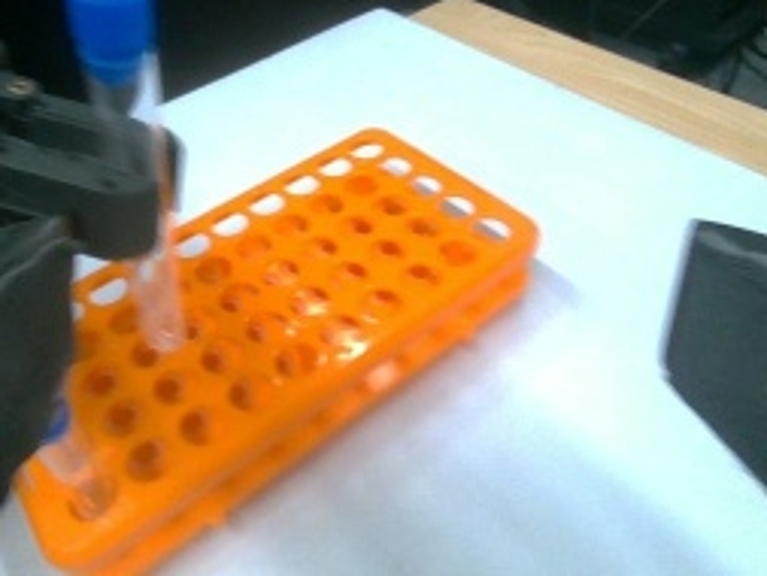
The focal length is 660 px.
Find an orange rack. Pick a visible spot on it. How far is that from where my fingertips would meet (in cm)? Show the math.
Where the fingertips would meet: at (354, 249), depth ≈ 11.2 cm
Orange rack: at (328, 304), depth ≈ 28.7 cm
Ahead = object depth − fingertip depth = 28.7 − 11.2 = 17.5 cm
Right of the fingertips ≈ 0.3 cm
Down from the fingertips ≈ 3.4 cm
Total distance = √(ahead² + right² + down²) = √(17.5² + 0.3² + 3.4²) = 17.8 cm
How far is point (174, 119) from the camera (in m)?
0.506
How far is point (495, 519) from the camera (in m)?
0.256
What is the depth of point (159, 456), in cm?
24.8
